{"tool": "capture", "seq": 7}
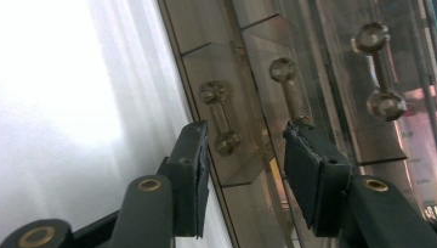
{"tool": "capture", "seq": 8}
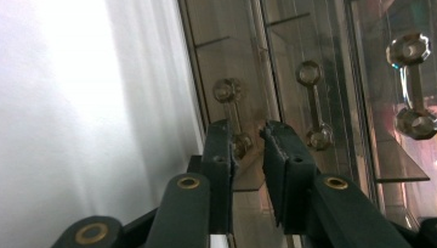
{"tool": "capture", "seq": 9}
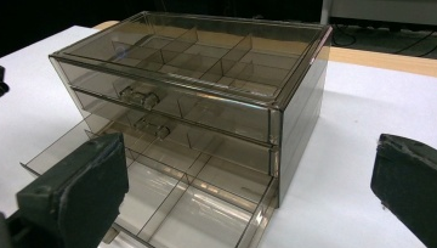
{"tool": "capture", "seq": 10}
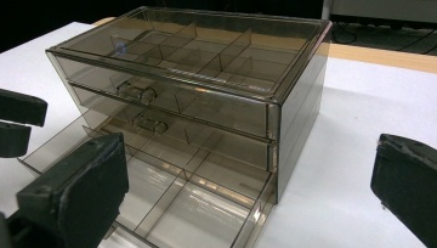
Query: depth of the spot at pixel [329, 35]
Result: approximately 232mm
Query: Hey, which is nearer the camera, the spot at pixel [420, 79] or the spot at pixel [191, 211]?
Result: the spot at pixel [191, 211]
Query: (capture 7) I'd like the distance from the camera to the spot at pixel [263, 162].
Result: approximately 125mm
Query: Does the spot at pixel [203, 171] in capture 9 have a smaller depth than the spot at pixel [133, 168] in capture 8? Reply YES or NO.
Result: NO
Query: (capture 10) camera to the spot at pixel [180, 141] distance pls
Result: approximately 230mm
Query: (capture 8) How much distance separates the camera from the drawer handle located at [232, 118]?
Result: approximately 107mm
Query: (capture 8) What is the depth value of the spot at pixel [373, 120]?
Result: approximately 99mm
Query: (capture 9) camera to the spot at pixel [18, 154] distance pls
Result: approximately 310mm
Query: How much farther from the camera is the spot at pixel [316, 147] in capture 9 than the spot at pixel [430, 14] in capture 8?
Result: 173mm
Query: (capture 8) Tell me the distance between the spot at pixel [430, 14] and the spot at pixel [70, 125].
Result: approximately 119mm
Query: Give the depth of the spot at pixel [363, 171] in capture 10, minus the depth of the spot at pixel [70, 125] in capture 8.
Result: 160mm
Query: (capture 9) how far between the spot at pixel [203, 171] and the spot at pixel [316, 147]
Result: approximately 116mm
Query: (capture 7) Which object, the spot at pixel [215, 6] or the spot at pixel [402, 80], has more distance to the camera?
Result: the spot at pixel [215, 6]
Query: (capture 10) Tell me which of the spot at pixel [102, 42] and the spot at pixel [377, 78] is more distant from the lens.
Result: the spot at pixel [377, 78]
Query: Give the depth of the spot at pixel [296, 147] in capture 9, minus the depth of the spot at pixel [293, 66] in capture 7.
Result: 108mm
